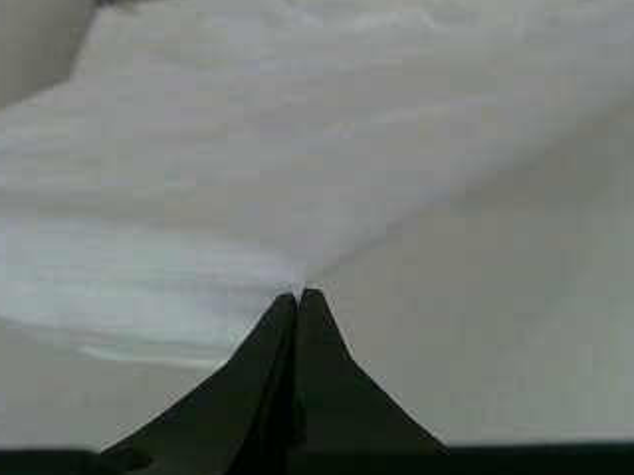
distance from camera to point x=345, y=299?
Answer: 21.6 inches.
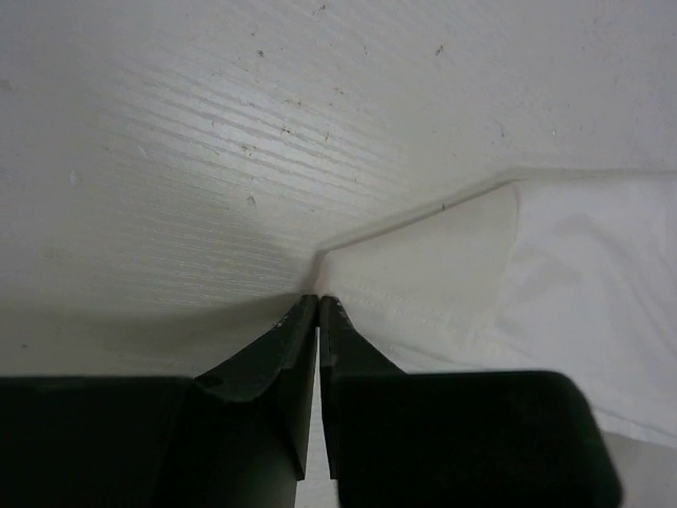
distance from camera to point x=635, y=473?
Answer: 15.3 inches.
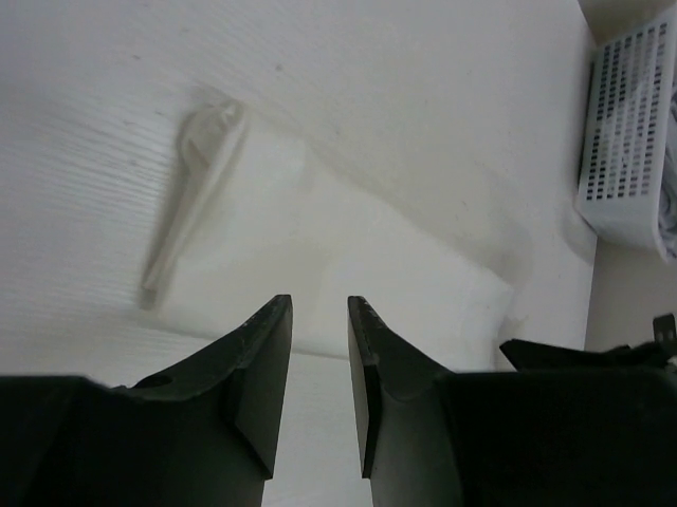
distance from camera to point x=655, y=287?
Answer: 27.4 inches.
